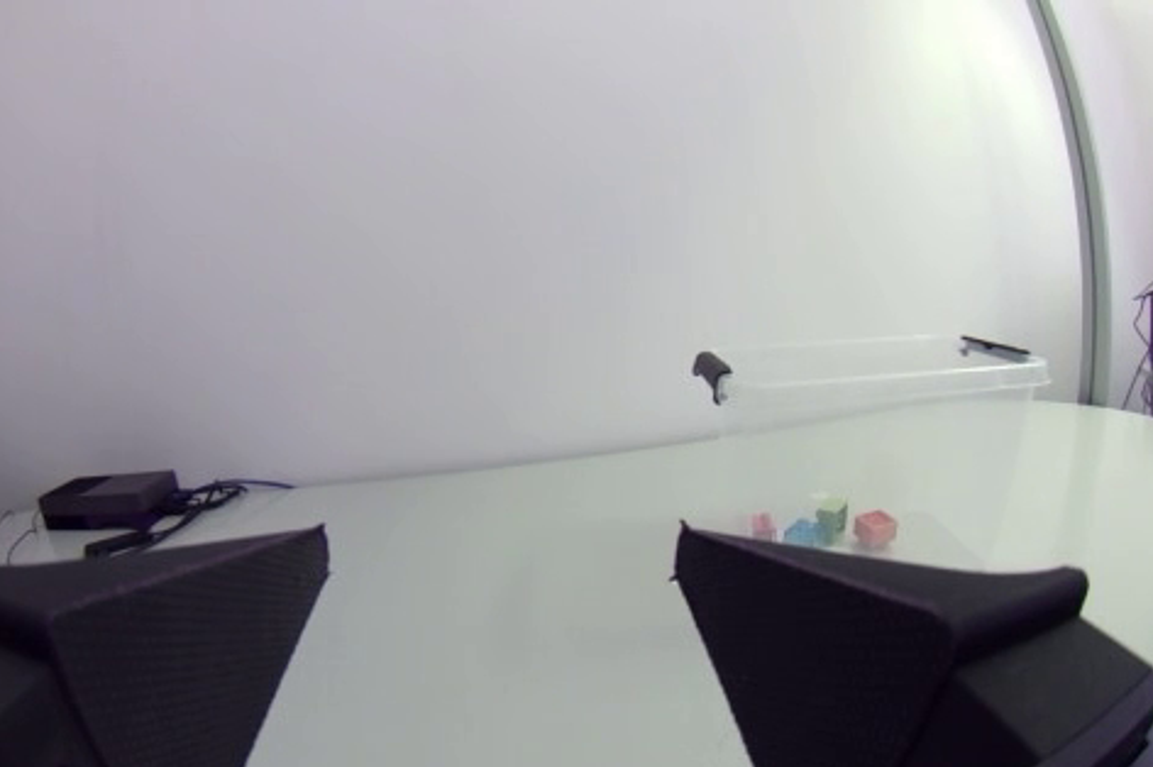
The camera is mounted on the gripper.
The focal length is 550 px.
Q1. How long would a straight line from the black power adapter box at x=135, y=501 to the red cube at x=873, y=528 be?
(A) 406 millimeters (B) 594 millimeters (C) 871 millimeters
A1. (C) 871 millimeters

